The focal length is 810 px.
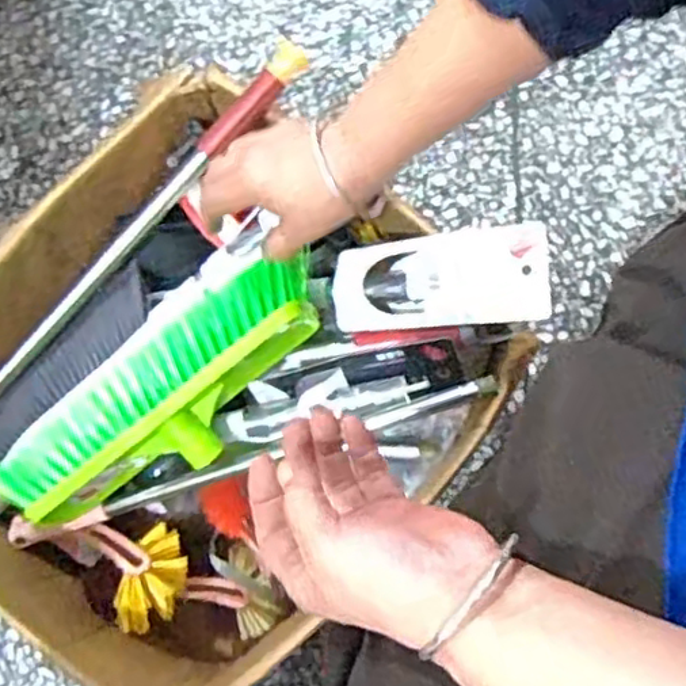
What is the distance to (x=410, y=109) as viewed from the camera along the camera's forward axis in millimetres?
438

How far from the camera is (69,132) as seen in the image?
0.90m

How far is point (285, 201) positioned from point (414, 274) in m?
0.15

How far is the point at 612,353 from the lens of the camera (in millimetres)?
389

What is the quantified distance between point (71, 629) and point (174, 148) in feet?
1.32

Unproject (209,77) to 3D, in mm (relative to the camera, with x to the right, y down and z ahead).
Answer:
(-108, -214, 656)

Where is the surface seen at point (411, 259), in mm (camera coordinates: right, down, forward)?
(52, -64, 619)

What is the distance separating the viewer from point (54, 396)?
2.271ft

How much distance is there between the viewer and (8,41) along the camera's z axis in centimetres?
92.3

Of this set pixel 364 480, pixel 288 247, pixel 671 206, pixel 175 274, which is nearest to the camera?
pixel 364 480

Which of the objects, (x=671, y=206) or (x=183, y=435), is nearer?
(x=183, y=435)

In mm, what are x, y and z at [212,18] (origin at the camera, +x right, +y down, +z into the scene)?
(-148, -369, 920)

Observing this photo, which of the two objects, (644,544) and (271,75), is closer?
(644,544)

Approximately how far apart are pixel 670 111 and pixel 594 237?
0.558ft

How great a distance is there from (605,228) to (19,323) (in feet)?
1.93

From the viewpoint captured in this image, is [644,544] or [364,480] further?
[364,480]

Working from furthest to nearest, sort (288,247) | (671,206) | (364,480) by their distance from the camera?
(671,206)
(288,247)
(364,480)

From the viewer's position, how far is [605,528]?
1.156ft

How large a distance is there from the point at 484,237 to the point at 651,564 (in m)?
0.30

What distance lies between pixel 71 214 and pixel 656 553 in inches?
20.53

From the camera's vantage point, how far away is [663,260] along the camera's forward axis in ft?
1.43

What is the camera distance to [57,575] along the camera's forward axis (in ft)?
2.28

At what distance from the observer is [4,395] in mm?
699
